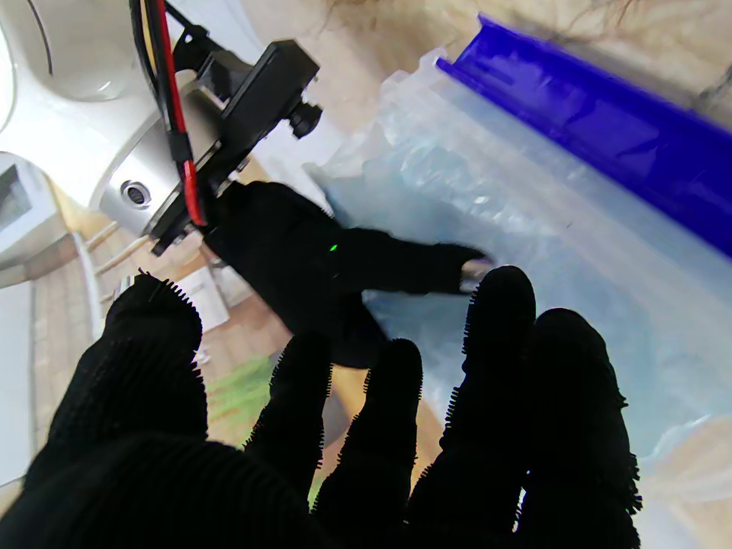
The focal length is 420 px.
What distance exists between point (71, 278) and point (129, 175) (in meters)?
0.605

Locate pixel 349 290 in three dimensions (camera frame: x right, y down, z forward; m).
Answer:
(-0.008, 0.007, 0.193)

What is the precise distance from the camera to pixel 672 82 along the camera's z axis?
0.503ft

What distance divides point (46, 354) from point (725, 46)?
724mm

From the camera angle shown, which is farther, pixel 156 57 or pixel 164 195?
pixel 164 195

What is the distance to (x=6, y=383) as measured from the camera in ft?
1.756

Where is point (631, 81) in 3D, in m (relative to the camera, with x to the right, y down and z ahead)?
(0.103, -0.075, 0.166)

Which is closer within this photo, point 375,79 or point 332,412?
point 375,79

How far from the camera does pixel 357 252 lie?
18.6cm

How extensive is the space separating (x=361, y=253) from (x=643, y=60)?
0.128m

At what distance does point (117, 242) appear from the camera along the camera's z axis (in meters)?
0.664

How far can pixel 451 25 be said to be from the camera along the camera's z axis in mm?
251

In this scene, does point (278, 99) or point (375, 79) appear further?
point (375, 79)

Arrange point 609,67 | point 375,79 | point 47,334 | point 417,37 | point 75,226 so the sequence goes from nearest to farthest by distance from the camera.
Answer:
point 609,67 < point 417,37 < point 375,79 < point 47,334 < point 75,226

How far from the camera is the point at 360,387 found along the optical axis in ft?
1.561

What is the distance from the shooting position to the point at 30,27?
0.144 m

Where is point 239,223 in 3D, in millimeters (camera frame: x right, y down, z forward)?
(-61, -24, 198)

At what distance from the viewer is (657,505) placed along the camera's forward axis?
14.13 inches

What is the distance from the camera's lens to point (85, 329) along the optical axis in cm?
58.0

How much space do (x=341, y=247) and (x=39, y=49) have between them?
0.438 ft

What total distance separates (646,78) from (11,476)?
25.98 inches

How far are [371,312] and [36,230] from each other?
770mm

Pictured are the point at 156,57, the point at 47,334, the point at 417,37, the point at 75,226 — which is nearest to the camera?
the point at 156,57
